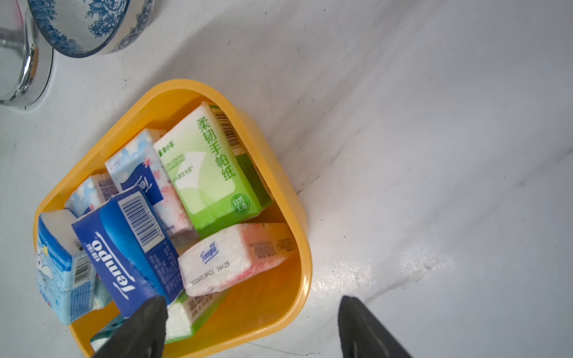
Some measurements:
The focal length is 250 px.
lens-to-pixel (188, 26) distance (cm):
20.3
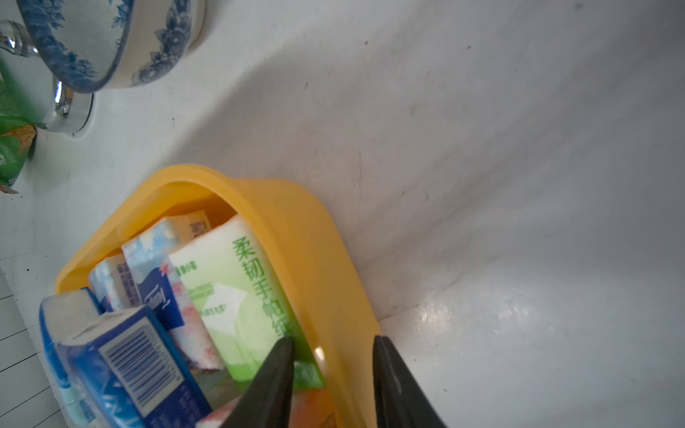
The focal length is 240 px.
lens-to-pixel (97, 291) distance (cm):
15.7
